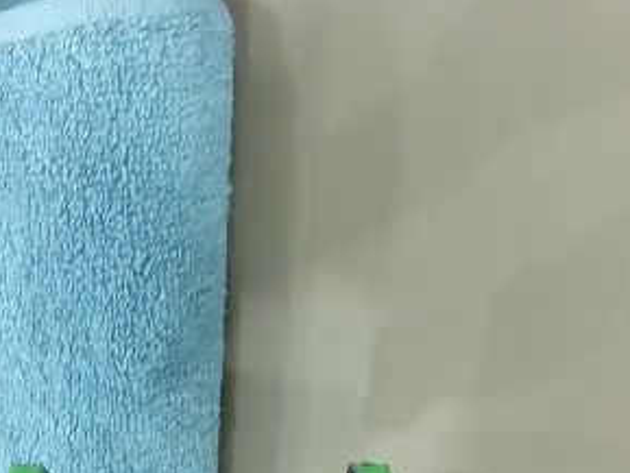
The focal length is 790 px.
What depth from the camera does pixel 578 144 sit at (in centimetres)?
15.1

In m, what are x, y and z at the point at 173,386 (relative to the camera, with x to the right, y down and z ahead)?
(-0.032, 0.034, 0.177)

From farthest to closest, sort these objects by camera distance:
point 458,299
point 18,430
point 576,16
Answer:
point 18,430
point 458,299
point 576,16

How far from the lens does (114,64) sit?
0.16 metres

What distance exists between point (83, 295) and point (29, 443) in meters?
0.05

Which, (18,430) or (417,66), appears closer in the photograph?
(417,66)

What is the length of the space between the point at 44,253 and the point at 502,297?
0.10m

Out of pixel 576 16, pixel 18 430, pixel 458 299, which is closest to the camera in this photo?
pixel 576 16

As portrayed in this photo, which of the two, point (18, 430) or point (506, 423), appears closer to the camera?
point (506, 423)

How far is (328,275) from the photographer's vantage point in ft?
0.57

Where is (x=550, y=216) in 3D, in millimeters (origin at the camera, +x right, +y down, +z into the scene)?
(48, -4, 156)

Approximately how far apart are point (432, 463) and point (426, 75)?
86mm

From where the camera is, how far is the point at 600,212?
15.3 centimetres

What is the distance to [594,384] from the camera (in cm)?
16.1

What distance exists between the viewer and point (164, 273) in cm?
17.1

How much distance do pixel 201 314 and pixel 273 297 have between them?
0.02 m

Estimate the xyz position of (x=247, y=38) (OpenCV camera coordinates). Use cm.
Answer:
(-1.4, -4.2, 16.4)

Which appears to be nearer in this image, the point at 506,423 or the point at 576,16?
the point at 576,16

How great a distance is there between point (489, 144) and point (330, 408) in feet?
0.23

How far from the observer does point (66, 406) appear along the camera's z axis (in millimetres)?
184

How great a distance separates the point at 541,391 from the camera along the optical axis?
165 mm

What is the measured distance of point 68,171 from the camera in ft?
0.56

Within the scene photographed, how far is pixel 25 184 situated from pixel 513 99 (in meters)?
0.11
